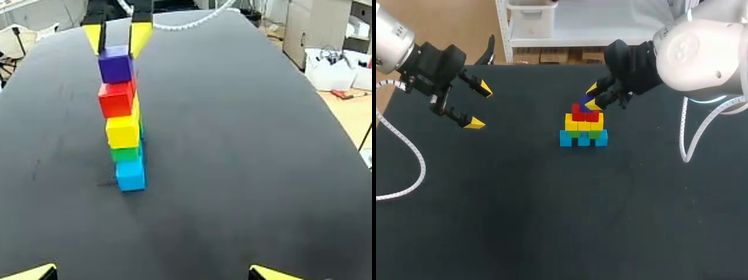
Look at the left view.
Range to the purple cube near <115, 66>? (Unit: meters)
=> 0.252 m
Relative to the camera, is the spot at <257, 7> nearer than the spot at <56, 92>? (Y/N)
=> N
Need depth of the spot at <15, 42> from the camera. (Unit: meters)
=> 1.594 m
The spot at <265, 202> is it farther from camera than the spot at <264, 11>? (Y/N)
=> N
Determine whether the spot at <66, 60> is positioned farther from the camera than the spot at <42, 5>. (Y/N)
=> N
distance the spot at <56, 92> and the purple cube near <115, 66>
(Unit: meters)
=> 0.305 m
